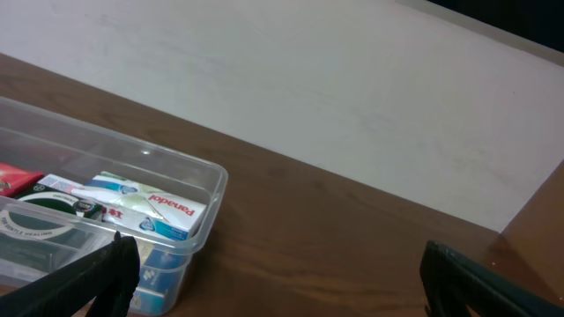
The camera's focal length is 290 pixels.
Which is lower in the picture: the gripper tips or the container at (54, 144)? the gripper tips
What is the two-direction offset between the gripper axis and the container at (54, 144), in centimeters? 25.2 cm left; 4.7 cm down
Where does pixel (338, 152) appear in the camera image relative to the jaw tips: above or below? above
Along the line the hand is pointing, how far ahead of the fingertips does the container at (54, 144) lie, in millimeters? 219 mm
